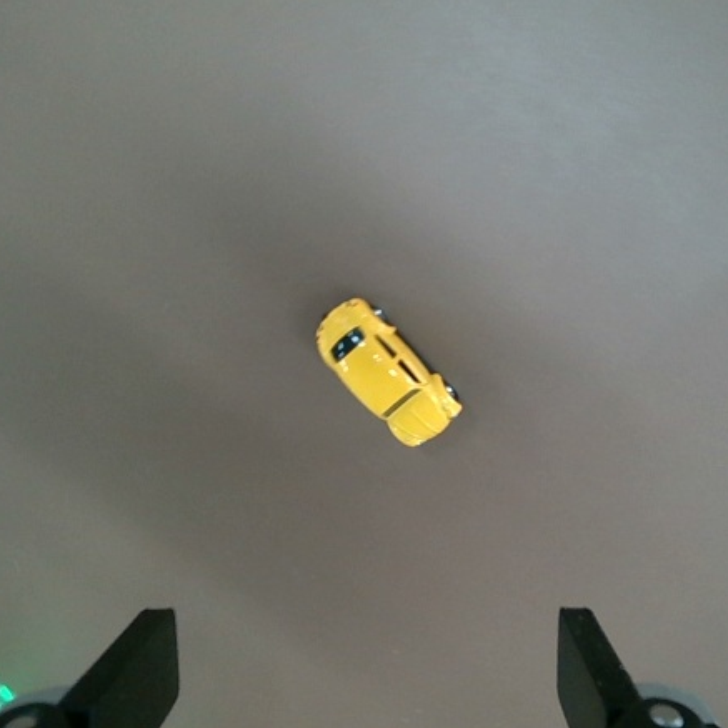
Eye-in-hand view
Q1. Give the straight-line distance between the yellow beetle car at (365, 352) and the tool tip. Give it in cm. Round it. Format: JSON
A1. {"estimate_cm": 25}

